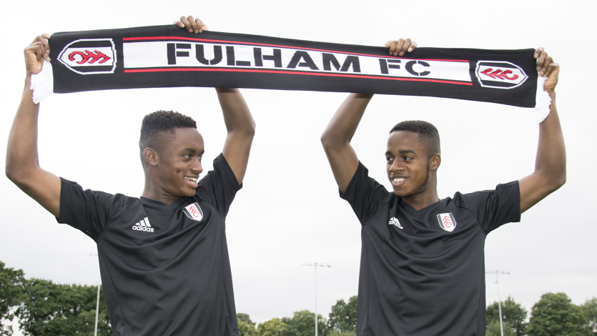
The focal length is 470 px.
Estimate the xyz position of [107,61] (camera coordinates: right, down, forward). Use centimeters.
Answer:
(-157, -88, 388)

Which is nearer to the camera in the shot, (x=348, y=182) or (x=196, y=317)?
(x=196, y=317)

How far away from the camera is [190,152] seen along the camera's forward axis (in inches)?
155

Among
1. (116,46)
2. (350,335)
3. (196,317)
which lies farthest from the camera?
(350,335)

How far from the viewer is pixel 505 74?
454 cm

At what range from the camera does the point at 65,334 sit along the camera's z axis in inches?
1796

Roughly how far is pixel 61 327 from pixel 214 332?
164ft

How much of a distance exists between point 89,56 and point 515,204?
12.5 ft

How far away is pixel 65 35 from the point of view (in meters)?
3.86

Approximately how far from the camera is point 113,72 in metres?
3.86

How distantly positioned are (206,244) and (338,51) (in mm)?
2092

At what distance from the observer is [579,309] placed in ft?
165

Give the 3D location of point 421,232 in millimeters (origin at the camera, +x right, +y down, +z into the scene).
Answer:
(1019, 536, 3902)

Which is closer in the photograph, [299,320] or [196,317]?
[196,317]

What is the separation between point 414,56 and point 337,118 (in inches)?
38.4

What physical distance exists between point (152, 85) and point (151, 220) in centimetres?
111

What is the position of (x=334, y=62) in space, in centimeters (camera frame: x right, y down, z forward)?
(32, -95, 424)

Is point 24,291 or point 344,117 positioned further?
point 24,291

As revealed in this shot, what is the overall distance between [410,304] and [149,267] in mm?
1961

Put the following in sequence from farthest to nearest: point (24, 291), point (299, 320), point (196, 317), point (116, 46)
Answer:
1. point (299, 320)
2. point (24, 291)
3. point (116, 46)
4. point (196, 317)

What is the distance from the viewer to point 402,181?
13.3 feet

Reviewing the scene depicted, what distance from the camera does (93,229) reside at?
11.6ft

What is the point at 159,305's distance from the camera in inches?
128
